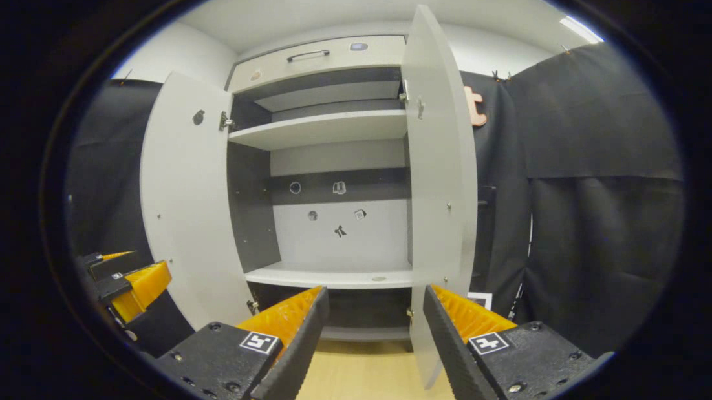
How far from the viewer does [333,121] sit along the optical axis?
1.424ft

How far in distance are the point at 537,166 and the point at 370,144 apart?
0.843 metres

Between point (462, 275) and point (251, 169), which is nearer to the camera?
point (462, 275)

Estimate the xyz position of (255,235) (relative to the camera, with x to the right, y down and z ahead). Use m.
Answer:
(-0.334, 0.128, 0.622)

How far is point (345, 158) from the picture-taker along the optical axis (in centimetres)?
73.5

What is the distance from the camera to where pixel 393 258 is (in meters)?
0.757

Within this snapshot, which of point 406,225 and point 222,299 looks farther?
point 406,225

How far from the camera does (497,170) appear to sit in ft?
2.823

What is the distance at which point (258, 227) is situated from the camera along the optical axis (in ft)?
2.122

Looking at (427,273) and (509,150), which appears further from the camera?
(509,150)

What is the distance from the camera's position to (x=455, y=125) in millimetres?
146

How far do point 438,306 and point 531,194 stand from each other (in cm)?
111.2

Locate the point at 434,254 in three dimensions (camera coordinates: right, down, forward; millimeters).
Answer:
(102, 81, 249)

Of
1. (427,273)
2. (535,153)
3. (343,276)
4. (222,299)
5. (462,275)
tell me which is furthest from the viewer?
(535,153)

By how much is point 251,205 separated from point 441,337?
2.168ft

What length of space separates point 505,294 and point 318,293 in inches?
52.81

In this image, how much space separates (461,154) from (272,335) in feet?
0.602

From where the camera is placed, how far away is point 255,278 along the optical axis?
49.9 centimetres

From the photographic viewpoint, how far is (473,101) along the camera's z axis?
2.829 ft

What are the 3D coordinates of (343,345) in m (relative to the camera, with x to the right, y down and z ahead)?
(-0.061, 0.599, 0.583)

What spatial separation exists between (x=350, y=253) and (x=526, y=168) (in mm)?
1009

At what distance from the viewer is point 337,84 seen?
1.692 feet

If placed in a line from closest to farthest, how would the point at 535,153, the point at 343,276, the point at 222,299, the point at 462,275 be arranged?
1. the point at 462,275
2. the point at 222,299
3. the point at 343,276
4. the point at 535,153
